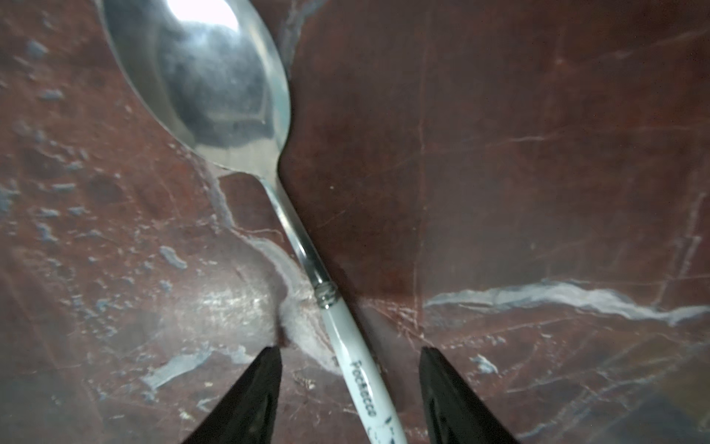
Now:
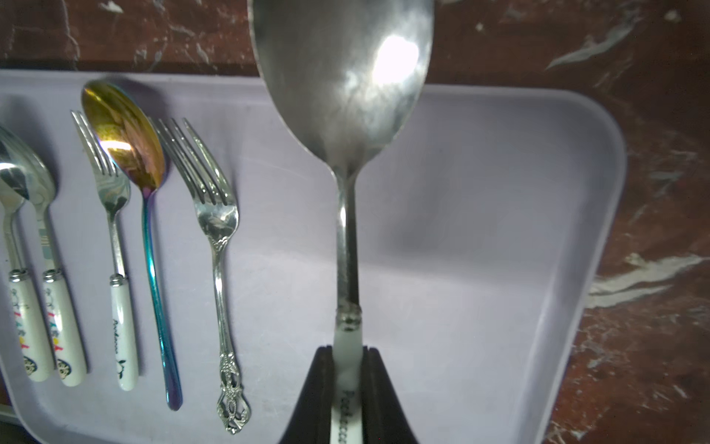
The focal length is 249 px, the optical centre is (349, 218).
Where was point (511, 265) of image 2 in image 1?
out of view
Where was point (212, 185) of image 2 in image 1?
out of view
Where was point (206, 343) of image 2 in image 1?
out of view
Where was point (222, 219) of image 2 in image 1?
out of view
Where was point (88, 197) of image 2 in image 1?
out of view
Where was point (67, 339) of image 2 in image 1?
out of view
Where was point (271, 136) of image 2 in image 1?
out of view
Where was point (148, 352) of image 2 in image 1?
out of view
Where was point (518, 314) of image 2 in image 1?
out of view
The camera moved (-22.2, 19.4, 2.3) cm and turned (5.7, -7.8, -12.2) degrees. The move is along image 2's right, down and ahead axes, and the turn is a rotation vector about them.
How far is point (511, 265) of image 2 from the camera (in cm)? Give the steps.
Match in image 1: out of view, so can't triangulate
Estimated depth ≈ 13.2 cm
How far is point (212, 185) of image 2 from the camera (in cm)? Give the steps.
Match in image 1: out of view, so can't triangulate
Estimated depth ≈ 14.6 cm
